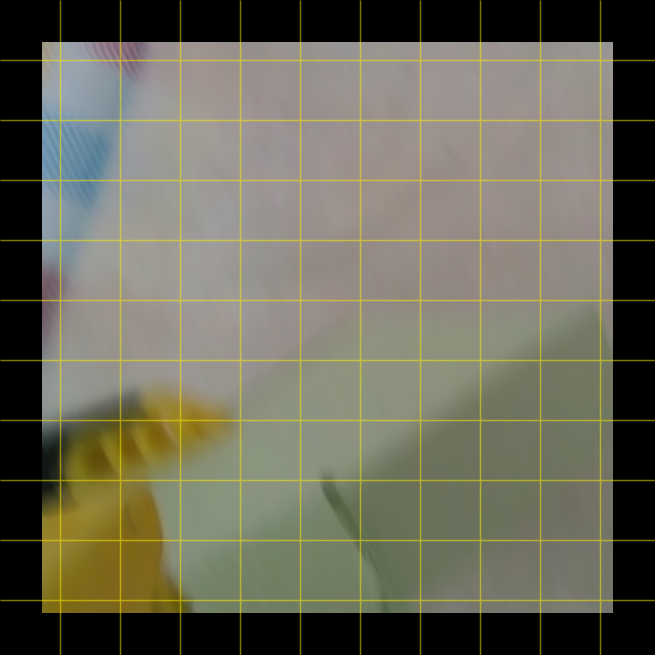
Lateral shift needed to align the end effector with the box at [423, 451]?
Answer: 0.005 m to the right
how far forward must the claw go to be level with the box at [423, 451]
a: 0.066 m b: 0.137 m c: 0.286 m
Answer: a
